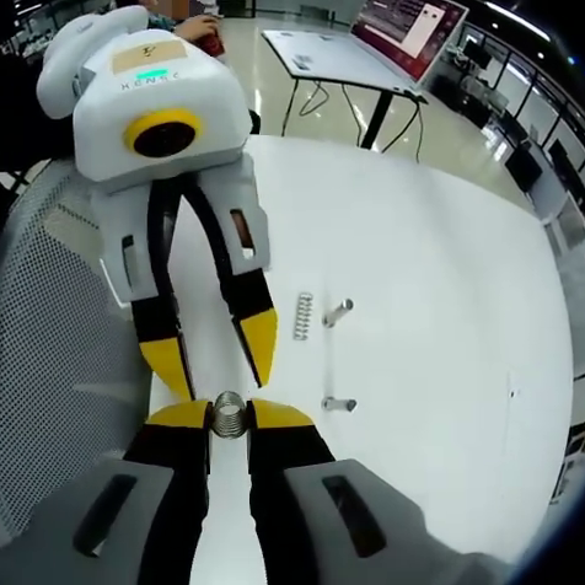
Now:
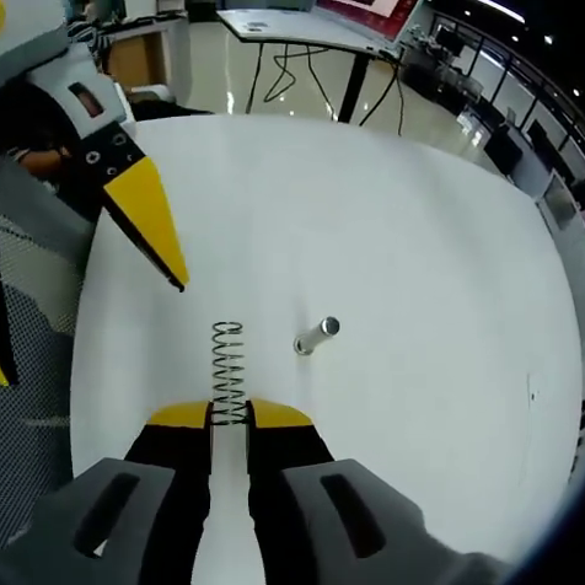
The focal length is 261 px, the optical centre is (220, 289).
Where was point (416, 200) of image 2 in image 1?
[420, 221]
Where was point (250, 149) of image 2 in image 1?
[293, 171]
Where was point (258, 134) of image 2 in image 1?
[299, 158]
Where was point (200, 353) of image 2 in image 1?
hidden
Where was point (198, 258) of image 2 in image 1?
hidden
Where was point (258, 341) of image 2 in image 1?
[298, 316]
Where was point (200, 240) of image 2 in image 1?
hidden
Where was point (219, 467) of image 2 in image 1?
hidden
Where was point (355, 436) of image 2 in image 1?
[361, 390]
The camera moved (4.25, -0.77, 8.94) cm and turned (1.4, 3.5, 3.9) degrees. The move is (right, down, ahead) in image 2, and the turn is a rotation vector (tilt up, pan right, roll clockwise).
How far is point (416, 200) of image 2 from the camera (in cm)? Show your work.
Match in image 1: (420, 221)
Lens distortion: too large to triangulate
Estimated depth ~ 26.2 cm
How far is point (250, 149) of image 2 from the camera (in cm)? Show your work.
Match in image 1: (293, 171)
Lens distortion: too large to triangulate
Estimated depth ~ 29.2 cm
